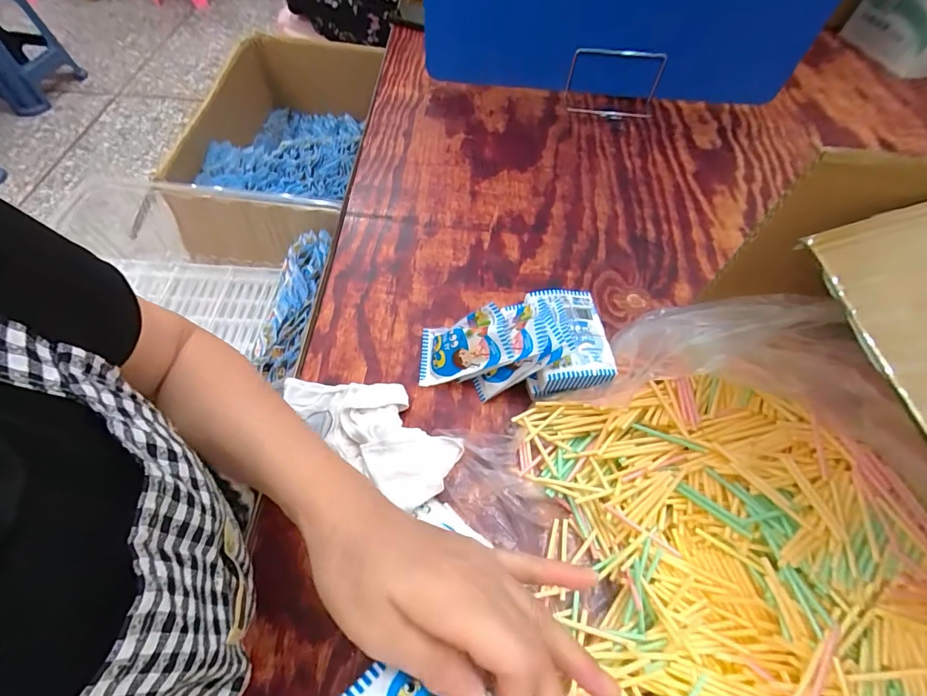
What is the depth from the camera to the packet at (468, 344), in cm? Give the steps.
Opposite edges: (419, 369), (507, 334)
Physical size parallel to the image plane ~ 9.5 cm
Apparent size = sqrt((507 - 419)**2 + (369 - 334)**2) = 95 px
Focal length ~ 440 px
Depth = focal length * physical size / apparent size = 440 * 9.5 / 95 = 44.0 cm
